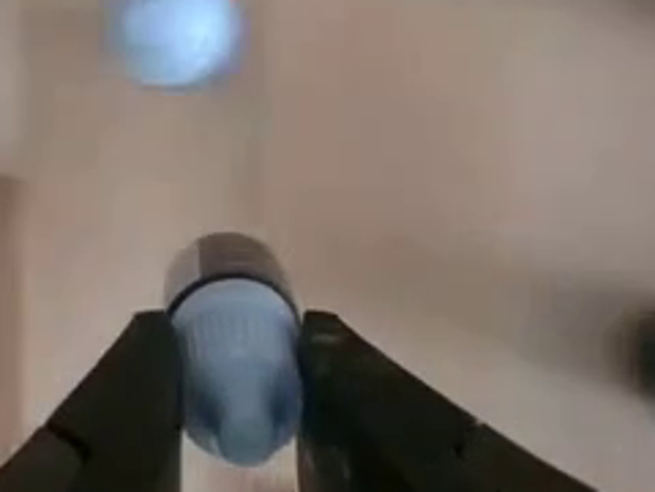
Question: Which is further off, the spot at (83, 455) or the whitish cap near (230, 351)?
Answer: the whitish cap near (230, 351)

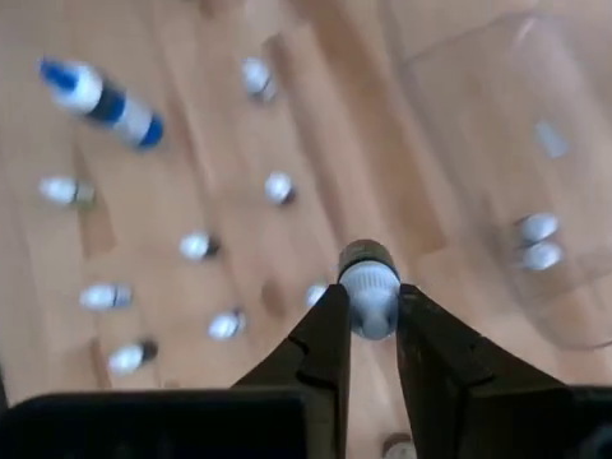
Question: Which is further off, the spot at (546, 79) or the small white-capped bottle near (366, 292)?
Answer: the spot at (546, 79)

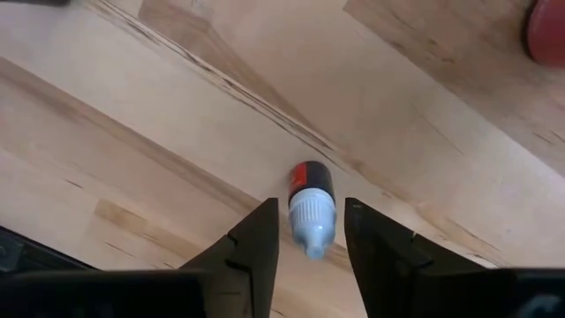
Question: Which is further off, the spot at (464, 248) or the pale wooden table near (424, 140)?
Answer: the spot at (464, 248)

